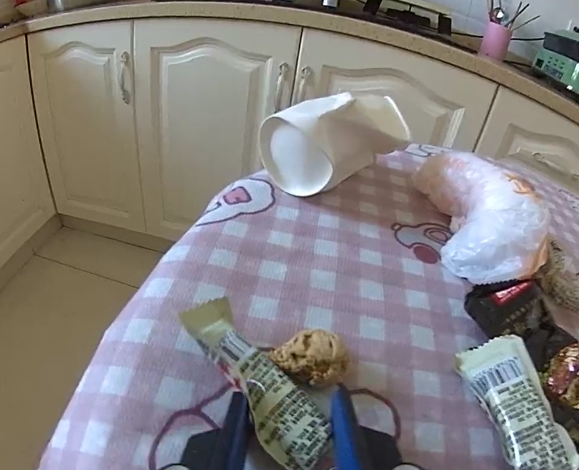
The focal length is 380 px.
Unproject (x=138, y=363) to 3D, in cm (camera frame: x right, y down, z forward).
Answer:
(-5.8, 4.7, 13.0)

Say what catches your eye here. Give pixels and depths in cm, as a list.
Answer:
- tipped white paper cup (315, 149): 20.6 cm
- brown crumpled ball (312, 364): 12.8 cm
- pink checked cloth (315, 266): 18.7 cm
- cream printed snack wrapper (278, 413): 11.3 cm

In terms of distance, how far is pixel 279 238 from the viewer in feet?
0.66

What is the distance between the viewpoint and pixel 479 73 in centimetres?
65.1

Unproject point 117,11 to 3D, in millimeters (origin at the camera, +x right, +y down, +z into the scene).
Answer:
(-408, -573, 745)

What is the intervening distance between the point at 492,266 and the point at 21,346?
3.749ft

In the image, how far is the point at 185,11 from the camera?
0.73m

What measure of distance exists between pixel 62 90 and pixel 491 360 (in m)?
1.18

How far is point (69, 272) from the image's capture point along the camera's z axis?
1.11m

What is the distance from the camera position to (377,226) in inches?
8.84

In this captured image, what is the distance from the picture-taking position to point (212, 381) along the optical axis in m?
0.13

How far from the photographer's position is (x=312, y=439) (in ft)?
0.35

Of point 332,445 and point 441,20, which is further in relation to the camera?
point 441,20

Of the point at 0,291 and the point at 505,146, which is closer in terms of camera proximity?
the point at 505,146

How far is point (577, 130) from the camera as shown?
0.63 meters

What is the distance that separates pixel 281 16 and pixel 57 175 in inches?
35.67

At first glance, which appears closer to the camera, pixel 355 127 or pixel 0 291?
pixel 355 127

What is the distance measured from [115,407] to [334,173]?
0.534 ft
